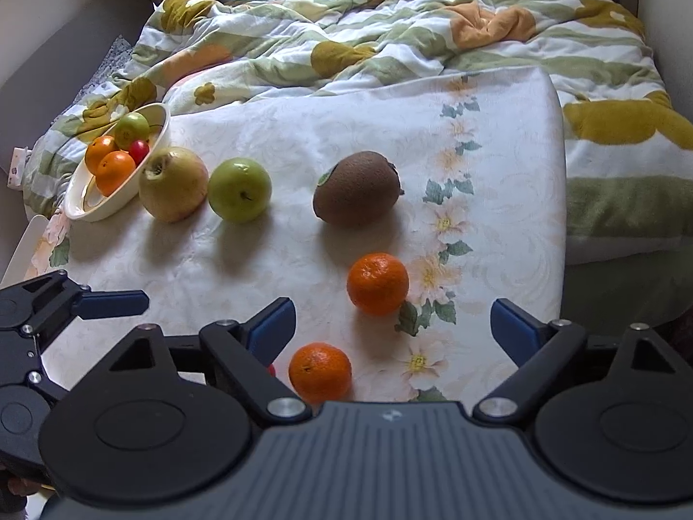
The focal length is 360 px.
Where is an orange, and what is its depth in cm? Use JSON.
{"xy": [377, 283], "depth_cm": 19.8}
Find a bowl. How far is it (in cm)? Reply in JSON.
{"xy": [84, 203], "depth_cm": 35.2}
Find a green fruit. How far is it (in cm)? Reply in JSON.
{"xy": [240, 183], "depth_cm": 25.3}
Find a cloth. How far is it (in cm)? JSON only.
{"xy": [476, 227], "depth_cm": 23.5}
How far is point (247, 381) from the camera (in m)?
0.064
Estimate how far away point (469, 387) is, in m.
0.173
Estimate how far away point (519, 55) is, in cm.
67.0
